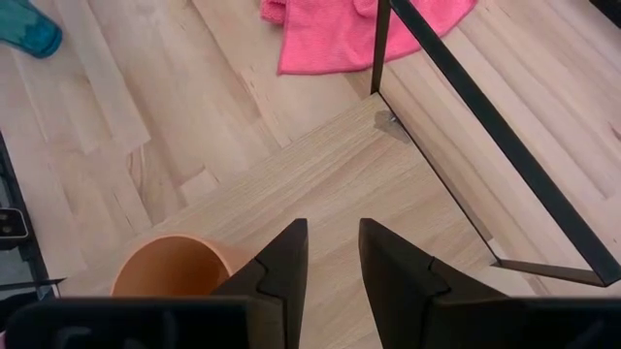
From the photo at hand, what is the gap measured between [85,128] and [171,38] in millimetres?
172

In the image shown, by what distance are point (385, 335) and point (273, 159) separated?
0.856 ft

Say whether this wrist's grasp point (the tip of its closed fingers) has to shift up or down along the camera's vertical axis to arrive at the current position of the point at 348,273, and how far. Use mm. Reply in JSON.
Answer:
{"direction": "down", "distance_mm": 72}

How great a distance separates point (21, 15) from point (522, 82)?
642 millimetres

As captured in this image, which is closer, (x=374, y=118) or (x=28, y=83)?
(x=374, y=118)

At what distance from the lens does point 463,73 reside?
0.577 feet

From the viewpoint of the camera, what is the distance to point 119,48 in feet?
1.47

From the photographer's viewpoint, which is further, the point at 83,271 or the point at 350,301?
the point at 83,271

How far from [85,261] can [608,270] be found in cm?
48.7

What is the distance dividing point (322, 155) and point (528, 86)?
25.0 cm

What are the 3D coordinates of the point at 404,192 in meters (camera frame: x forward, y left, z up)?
(0.304, -0.093, -0.015)

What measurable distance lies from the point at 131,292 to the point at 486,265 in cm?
28.8

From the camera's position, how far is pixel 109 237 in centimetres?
39.1

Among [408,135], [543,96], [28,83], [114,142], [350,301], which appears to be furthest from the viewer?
[28,83]

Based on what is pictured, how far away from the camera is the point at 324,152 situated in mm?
324

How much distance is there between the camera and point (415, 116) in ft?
1.19

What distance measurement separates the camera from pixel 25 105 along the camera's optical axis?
1.488 ft

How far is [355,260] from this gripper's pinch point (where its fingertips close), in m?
0.20

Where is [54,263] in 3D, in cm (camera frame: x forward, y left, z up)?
(39.5, 32.2, -10.9)

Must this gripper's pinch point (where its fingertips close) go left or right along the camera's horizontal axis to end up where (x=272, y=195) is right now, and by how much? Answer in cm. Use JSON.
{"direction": "left", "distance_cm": 4.7}

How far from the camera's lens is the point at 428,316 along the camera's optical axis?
2.37 inches

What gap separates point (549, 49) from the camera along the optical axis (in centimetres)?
35.8

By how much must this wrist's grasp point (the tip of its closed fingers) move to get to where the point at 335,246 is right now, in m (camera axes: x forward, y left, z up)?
(0.193, -0.015, -0.048)

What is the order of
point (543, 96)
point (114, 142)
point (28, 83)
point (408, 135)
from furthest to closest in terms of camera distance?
point (28, 83), point (114, 142), point (543, 96), point (408, 135)

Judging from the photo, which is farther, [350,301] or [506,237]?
[506,237]

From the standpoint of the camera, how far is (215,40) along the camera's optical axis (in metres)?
0.43

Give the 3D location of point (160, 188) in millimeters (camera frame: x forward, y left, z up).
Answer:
(393, 185, -14)
